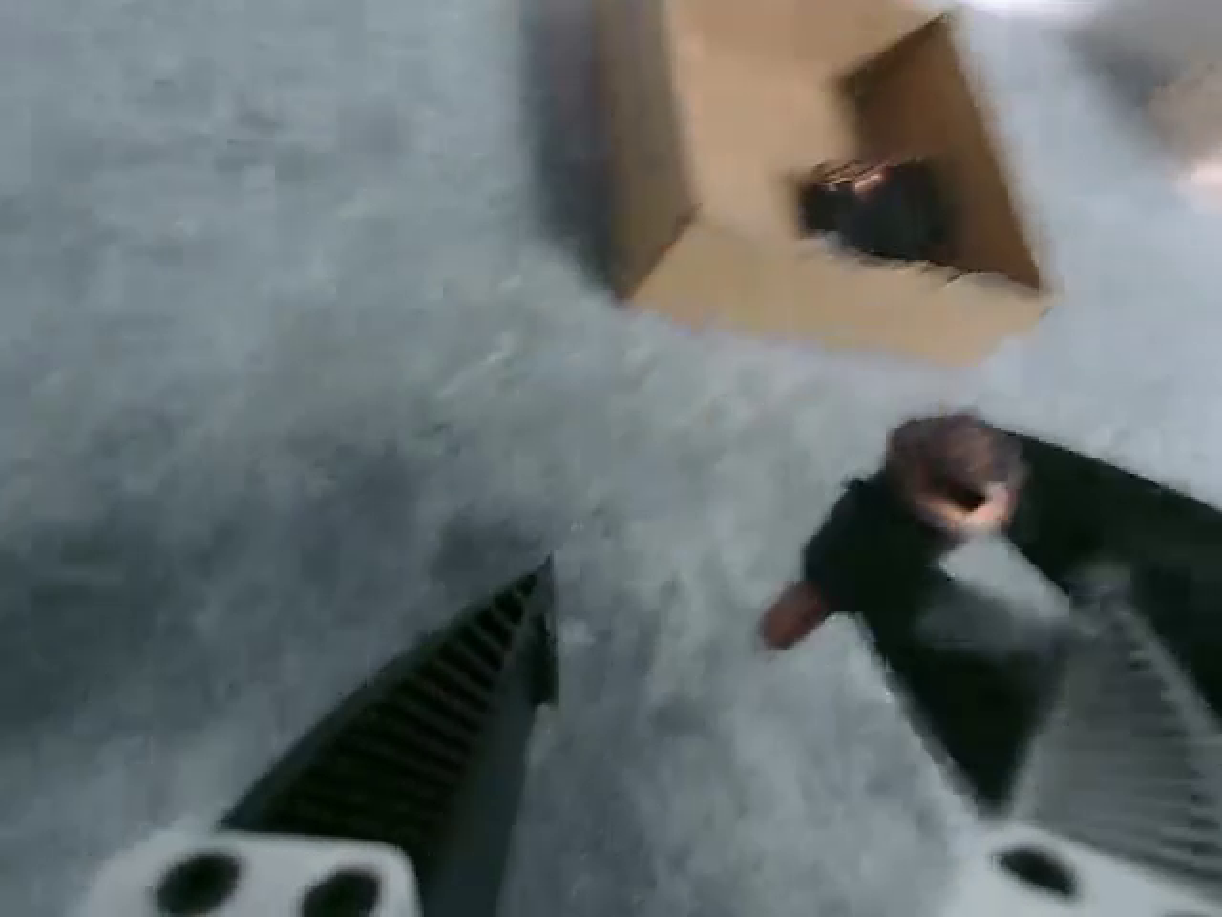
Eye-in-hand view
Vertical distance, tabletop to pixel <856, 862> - 0.0cm.
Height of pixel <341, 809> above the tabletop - 10.1cm.
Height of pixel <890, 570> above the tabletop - 10.6cm.
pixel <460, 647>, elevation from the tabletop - 8.4cm.
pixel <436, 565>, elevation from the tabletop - 0.0cm.
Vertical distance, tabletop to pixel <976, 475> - 12.0cm.
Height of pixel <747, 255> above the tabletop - 3.5cm.
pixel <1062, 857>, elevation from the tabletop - 13.4cm.
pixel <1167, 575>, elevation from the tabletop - 12.1cm.
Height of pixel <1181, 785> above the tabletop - 13.0cm.
